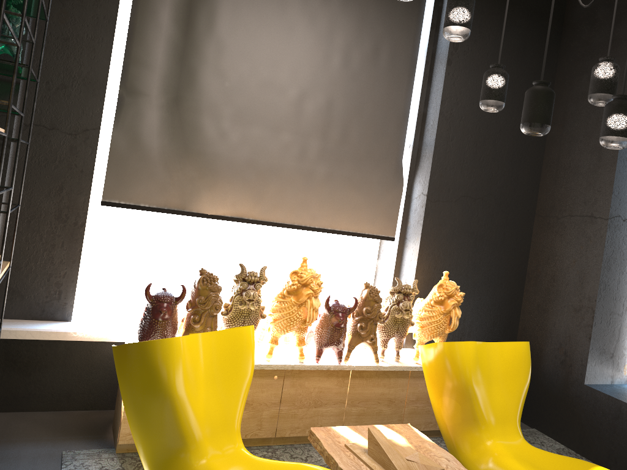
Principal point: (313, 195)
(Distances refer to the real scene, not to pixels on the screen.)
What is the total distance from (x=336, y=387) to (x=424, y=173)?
1723 mm

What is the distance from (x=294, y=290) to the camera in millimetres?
3220

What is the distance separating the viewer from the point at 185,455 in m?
2.22

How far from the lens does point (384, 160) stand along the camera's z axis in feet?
13.8

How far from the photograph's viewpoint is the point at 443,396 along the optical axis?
301cm

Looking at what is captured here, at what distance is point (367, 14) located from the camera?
13.3 feet

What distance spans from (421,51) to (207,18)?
69.1 inches

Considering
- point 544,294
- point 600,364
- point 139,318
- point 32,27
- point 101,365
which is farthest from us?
point 544,294

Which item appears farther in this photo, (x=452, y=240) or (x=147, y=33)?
(x=452, y=240)

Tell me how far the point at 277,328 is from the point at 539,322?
2.32 metres

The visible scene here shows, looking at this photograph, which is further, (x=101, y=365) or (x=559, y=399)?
(x=559, y=399)

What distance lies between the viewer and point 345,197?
13.3ft

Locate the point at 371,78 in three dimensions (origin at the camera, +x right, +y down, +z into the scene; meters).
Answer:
(0.44, -0.89, 4.11)

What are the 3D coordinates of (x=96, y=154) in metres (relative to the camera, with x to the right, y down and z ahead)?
(-1.35, -0.26, 3.37)

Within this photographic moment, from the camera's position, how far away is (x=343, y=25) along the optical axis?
3.99 meters

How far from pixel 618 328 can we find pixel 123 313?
3.60 m

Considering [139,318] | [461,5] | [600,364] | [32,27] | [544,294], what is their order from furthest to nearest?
[544,294] > [600,364] > [139,318] > [32,27] > [461,5]

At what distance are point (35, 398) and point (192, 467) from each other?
164 cm

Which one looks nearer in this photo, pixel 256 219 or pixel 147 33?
pixel 147 33

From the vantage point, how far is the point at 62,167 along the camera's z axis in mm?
3295

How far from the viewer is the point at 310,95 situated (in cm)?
392

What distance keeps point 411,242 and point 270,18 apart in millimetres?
1963

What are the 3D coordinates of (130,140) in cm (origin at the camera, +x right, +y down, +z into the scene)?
(-116, -35, 343)
